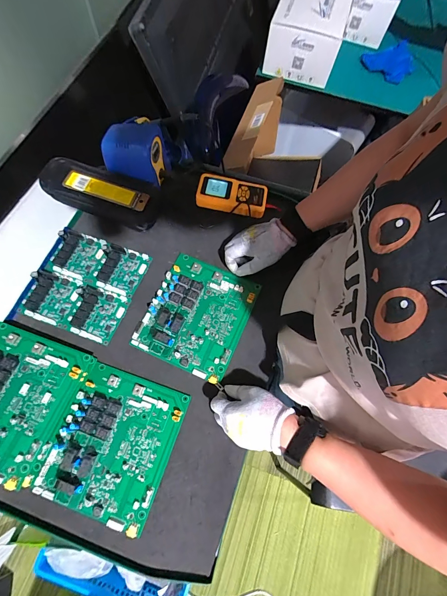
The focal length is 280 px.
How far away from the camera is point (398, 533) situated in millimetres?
283

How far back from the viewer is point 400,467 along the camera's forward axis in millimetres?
318

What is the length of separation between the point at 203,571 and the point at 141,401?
243 mm

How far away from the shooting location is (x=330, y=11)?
818 millimetres

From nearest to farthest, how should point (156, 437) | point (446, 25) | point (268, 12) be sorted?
1. point (156, 437)
2. point (446, 25)
3. point (268, 12)

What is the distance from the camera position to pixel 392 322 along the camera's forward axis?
0.22m

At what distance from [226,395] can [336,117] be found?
1.18 m

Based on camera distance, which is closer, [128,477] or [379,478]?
[379,478]

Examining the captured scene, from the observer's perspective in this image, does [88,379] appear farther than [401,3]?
No

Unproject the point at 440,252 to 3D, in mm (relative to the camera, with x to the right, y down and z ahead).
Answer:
(147, -30, 199)

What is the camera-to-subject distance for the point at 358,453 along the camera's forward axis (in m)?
0.33

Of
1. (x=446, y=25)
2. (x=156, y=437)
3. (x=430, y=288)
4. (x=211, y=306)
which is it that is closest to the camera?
(x=430, y=288)

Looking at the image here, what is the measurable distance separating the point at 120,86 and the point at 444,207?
3.187 feet

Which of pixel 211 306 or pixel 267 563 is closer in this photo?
pixel 211 306

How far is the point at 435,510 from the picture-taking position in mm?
275

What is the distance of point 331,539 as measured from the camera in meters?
1.09

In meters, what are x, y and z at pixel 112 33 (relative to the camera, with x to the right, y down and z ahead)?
(-0.316, -0.740, 0.832)

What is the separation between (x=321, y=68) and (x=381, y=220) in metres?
0.87

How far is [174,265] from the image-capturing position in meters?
0.54

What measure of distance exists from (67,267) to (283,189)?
0.49 metres

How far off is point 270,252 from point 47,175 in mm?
456

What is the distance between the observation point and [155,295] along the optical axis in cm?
52.3

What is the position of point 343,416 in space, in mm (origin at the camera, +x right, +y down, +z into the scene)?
(156, 156, 365)
